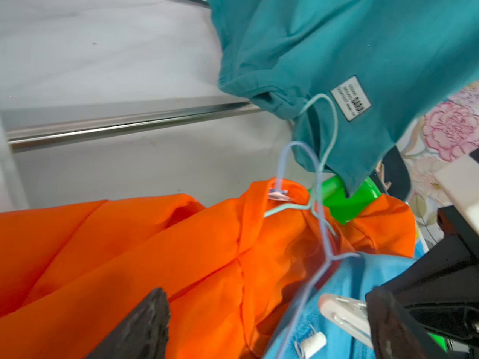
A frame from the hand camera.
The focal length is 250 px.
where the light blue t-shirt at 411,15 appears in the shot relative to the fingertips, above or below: Above
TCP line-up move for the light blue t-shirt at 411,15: Right: 153 millimetres, up: 95 millimetres
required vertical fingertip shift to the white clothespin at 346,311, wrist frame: Down: 70 millimetres
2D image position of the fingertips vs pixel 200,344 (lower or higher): Higher
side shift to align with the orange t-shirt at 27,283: Left: 106 millimetres
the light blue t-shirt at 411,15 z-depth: 271 millimetres
